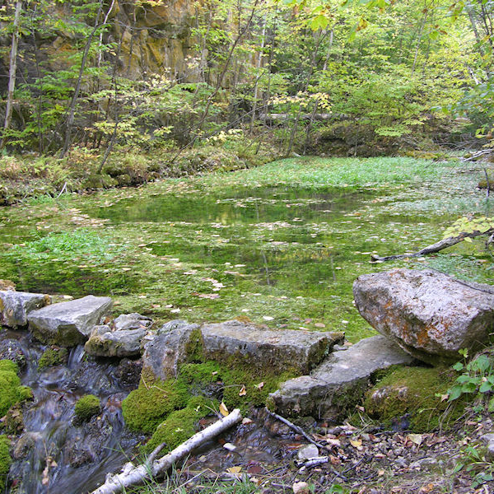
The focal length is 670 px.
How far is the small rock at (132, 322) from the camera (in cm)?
417.0
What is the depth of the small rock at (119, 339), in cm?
354.2
